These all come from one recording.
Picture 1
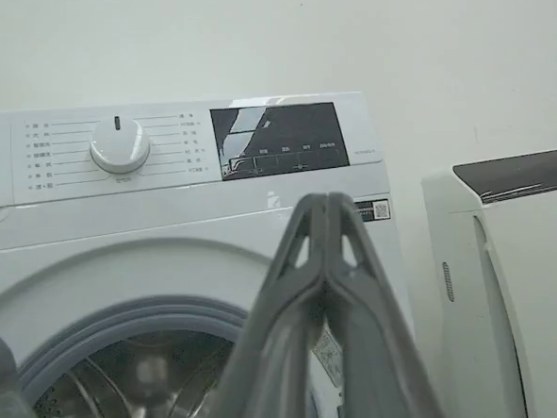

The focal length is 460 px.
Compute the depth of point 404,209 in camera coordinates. Maybe 108.1 centimetres.
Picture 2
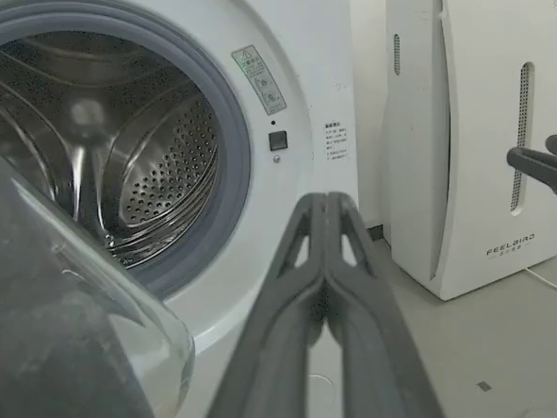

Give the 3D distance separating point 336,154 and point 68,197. Looks like 51.6 centimetres.
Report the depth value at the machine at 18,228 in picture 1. It's about 46.0 centimetres away.
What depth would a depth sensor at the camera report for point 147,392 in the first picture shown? Looks like 83.6 centimetres.
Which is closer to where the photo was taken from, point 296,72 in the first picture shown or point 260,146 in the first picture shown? Should be point 260,146 in the first picture shown.
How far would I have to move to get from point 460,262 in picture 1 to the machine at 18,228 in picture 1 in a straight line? It comes to 73.2 centimetres.
